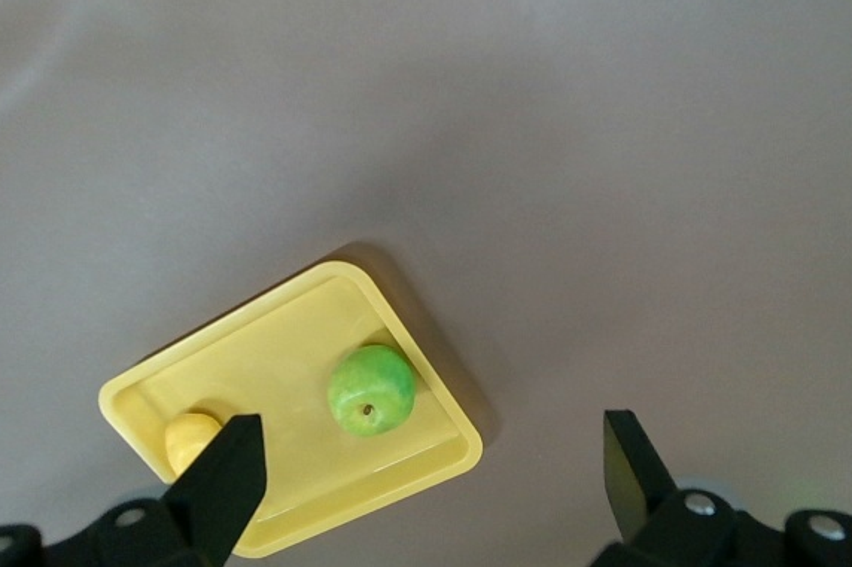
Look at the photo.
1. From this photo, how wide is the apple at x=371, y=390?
A grasp on the apple at x=371, y=390 requires a jaw opening of about 8.0 cm.
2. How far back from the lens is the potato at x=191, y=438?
Looking through the camera, the potato at x=191, y=438 is about 58.0 cm away.
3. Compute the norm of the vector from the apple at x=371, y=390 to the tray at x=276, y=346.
Taking depth into account, the apple at x=371, y=390 and the tray at x=276, y=346 are 13.2 cm apart.
